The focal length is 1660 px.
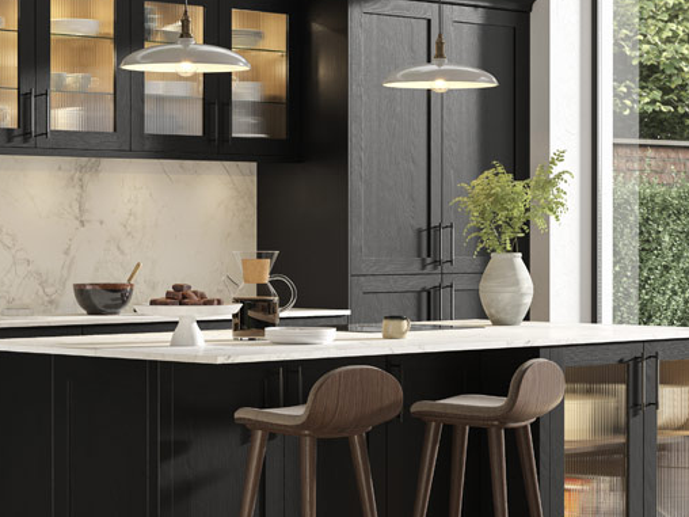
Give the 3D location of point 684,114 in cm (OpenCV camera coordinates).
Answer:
(169, -72, 829)

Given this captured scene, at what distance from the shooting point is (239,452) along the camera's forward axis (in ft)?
16.2

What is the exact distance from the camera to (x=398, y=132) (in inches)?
314

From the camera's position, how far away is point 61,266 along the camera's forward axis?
7.52m

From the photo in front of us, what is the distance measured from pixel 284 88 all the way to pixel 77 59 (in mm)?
1176

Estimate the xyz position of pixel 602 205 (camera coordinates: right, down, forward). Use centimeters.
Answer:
(134, -27, 862)

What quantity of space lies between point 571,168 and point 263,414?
413cm

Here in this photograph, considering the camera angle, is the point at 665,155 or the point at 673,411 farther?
the point at 665,155

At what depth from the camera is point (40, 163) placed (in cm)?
745

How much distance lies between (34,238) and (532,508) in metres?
3.11

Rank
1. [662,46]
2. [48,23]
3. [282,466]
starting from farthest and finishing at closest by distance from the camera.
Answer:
[662,46] → [48,23] → [282,466]

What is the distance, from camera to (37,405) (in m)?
5.04

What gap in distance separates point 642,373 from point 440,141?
103 inches

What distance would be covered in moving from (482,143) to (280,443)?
11.6ft

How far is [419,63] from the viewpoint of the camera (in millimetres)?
8128

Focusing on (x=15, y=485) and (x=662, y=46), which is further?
(x=662, y=46)

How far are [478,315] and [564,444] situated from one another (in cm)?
274

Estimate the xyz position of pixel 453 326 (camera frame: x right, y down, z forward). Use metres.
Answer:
(0.40, 0.25, 6.12)

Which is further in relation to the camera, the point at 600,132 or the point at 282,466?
the point at 600,132

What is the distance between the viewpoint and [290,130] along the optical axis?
313 inches

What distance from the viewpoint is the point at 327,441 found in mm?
5203

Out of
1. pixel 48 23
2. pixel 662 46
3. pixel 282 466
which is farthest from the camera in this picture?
pixel 662 46

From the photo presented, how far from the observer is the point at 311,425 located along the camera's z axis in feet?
15.1
